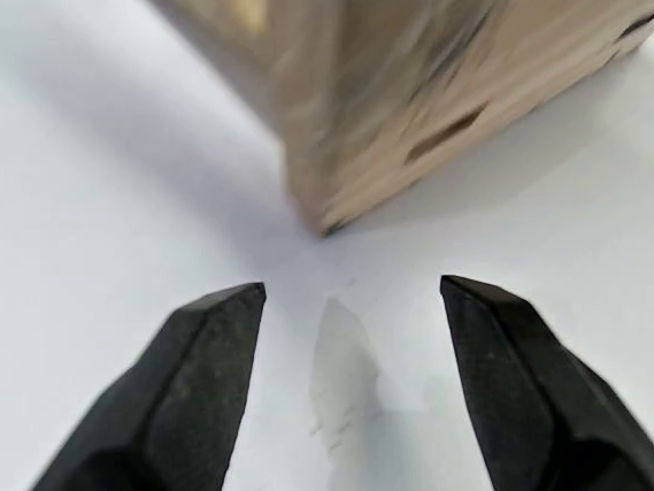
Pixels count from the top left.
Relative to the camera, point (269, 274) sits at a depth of 137 mm.
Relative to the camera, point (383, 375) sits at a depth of 122 mm.
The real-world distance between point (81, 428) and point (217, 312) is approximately 29 mm.
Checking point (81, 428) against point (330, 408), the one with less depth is point (81, 428).
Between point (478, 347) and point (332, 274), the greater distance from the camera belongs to point (332, 274).
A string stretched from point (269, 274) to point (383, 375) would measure 58 mm.
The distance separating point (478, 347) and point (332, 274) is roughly 73 mm.
